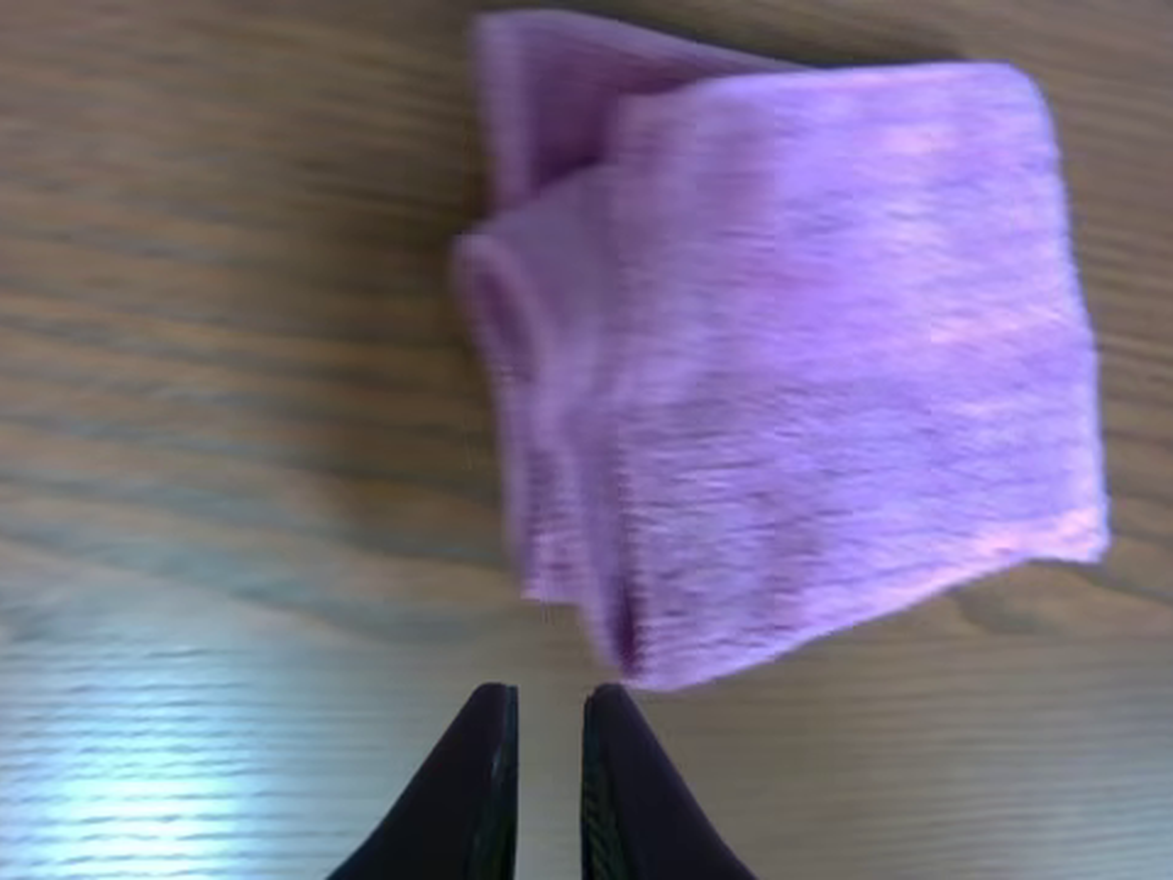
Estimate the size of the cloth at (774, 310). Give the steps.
True size ≈ 13.0 cm
Edges: (726, 53), (834, 629)
Size in the image = √((834 - 726)² + (629 - 53)²) = 586 px
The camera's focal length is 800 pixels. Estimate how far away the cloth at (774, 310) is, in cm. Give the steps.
Depth = focal length × true size / size in the image = 800 × 13.0 / 586 = 17.7 cm
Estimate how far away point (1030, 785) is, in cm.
23.4
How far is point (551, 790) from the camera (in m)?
0.196
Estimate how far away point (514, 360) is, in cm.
16.2
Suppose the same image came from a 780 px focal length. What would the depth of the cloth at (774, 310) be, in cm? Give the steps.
Depth = focal length × true size / size in the image = 780 × 13.0 / 586 = 17.3 cm
